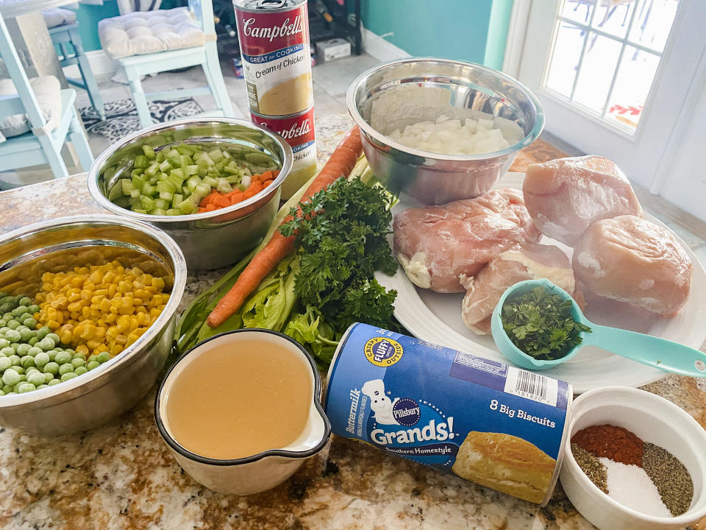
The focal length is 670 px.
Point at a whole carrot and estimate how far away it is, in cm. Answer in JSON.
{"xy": [279, 240], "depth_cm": 56.8}
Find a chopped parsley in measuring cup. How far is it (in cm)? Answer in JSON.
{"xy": [541, 324], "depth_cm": 48.1}
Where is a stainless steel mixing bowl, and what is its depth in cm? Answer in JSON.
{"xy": [204, 227], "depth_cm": 53.5}
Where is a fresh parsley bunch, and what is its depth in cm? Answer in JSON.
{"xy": [344, 253], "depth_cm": 51.8}
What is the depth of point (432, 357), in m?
0.43
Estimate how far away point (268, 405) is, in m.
0.42
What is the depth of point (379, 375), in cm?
42.4
